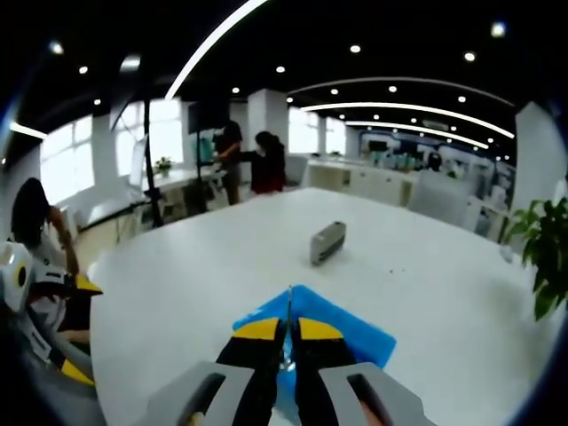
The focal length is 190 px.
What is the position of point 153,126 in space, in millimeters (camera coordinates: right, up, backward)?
(-2821, 2096, -2813)

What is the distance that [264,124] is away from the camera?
10.721 feet

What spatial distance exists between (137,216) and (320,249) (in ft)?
6.51

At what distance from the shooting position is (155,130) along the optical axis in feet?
9.47

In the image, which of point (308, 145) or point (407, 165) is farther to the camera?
point (308, 145)

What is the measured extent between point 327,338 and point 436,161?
16.504 feet

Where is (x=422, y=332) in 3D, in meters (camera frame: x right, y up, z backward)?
(0.223, -0.175, -0.210)

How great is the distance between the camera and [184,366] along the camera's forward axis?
171mm

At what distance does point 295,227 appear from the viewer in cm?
59.3

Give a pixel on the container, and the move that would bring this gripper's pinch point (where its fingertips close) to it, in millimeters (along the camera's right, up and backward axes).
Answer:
(355, 333), offset (86, -79, -79)

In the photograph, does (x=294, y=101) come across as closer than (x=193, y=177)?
No

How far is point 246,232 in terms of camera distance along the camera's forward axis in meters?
0.56

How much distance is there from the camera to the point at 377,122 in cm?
451.1

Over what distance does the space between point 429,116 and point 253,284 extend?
5343mm

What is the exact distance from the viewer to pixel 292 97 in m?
3.81

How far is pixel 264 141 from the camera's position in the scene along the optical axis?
1710mm

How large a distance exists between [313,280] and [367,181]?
7.493 ft

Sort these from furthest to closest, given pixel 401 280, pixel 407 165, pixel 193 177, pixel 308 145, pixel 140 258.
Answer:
pixel 308 145, pixel 407 165, pixel 193 177, pixel 140 258, pixel 401 280

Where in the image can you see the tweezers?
[290,306]
